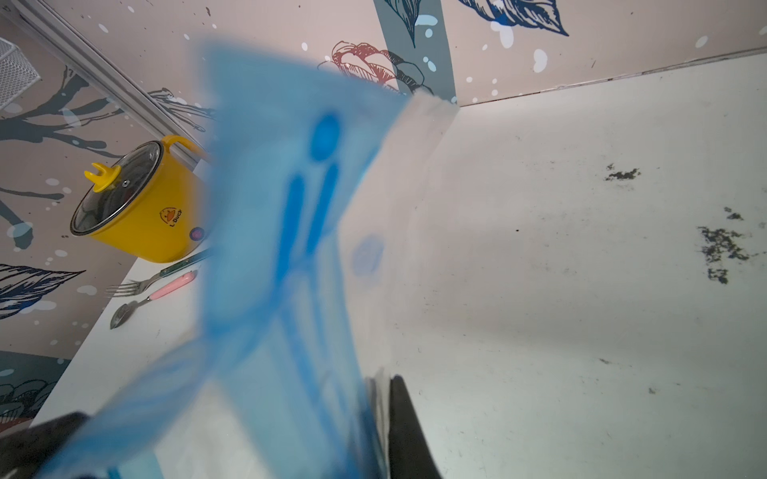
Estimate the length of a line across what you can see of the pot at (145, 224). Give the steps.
Real span ≈ 18.0 cm
Edges: (129, 253), (162, 138)
Apparent span = sqrt((162 - 129)^2 + (253 - 138)^2) = 120 px
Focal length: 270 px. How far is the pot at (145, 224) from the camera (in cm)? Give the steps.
Distance = focal length * real span / apparent span = 270 * 18.0 / 120 = 40.5 cm
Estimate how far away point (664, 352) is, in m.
0.201
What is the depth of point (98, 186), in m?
0.400
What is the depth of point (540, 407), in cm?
21.1
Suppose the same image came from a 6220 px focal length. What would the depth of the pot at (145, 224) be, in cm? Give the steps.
Distance = focal length * real span / apparent span = 6220 * 18.0 / 120 = 933.0 cm
